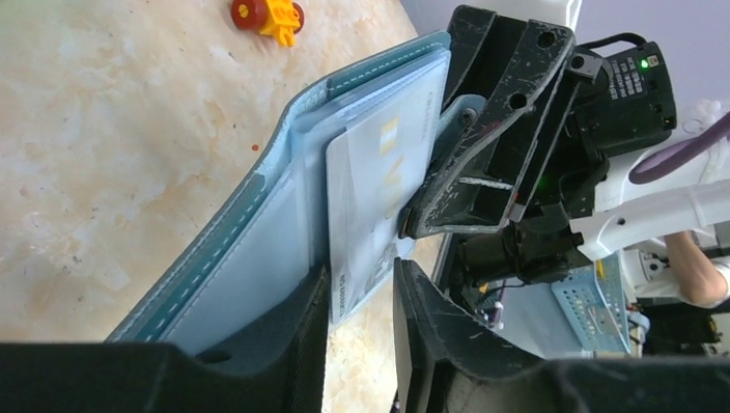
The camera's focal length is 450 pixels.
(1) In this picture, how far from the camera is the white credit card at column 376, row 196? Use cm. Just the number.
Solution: 14.6
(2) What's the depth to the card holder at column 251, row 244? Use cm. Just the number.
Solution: 10.0
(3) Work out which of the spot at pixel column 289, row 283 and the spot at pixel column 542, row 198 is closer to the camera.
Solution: spot at pixel column 289, row 283
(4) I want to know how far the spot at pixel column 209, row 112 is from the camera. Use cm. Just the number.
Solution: 31.3
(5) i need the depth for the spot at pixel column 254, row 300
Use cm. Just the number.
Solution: 10.6
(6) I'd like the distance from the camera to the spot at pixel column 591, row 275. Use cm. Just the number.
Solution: 78.7
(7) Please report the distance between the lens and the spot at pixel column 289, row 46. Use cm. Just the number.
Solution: 37.6
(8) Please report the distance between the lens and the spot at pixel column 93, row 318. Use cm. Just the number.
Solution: 22.0
